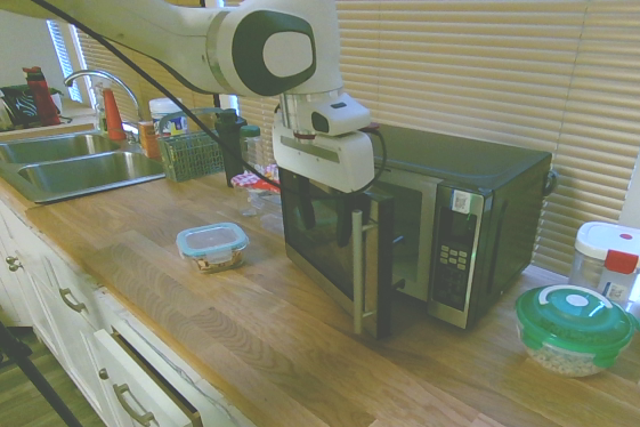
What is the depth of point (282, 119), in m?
0.666
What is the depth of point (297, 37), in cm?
50.0
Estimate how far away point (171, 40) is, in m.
0.524
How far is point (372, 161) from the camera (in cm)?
59.5
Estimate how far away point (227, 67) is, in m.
0.493
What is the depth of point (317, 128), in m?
0.580
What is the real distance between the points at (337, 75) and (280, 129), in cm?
13.7
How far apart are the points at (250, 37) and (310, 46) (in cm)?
7.7
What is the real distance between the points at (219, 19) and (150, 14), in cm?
7.9
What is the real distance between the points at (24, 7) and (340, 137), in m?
0.320
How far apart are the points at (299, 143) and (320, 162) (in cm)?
5.3
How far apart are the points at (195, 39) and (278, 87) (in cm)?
10.8
